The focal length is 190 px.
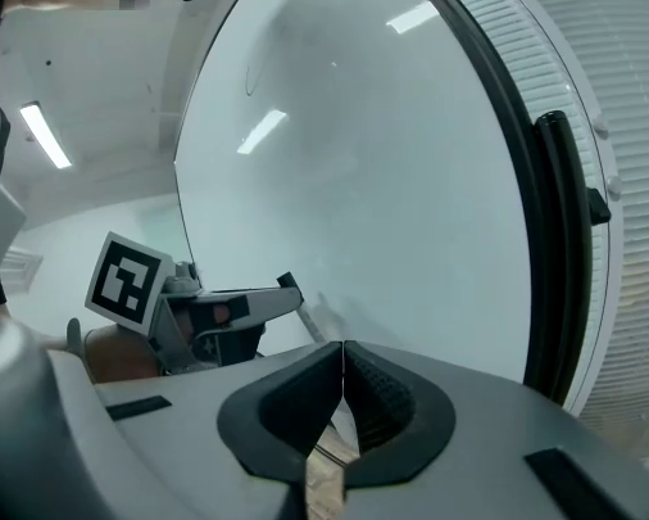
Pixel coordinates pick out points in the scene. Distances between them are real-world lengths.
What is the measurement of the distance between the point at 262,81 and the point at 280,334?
1.421 feet

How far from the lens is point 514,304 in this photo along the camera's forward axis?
0.316ft

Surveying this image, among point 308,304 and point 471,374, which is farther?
point 308,304

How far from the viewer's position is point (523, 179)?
0.239 ft

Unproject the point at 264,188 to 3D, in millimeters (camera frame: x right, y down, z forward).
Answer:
(-89, -103, 270)

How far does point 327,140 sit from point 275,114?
10.8cm

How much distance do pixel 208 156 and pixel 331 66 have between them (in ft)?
1.40

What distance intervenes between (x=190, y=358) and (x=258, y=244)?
8.36 inches

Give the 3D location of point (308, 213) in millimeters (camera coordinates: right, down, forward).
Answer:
(-19, -53, 218)

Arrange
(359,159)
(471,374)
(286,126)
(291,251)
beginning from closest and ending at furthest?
(471,374) → (359,159) → (286,126) → (291,251)

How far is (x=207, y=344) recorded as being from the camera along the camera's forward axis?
0.591ft

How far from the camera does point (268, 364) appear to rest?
8.0cm

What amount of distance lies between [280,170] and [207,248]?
530 millimetres

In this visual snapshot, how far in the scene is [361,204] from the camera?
16.5cm

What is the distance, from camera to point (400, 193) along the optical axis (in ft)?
0.45

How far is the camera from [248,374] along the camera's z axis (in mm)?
71

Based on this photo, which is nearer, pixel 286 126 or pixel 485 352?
pixel 485 352

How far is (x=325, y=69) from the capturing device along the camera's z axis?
0.469ft

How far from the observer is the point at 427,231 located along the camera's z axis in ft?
0.43

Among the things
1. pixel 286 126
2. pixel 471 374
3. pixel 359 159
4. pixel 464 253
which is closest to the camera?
pixel 471 374

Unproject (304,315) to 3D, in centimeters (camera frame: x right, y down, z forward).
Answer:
(-2.4, 6.5, 22.6)

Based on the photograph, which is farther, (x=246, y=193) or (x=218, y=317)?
(x=246, y=193)

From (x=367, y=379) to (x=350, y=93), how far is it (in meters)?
0.21
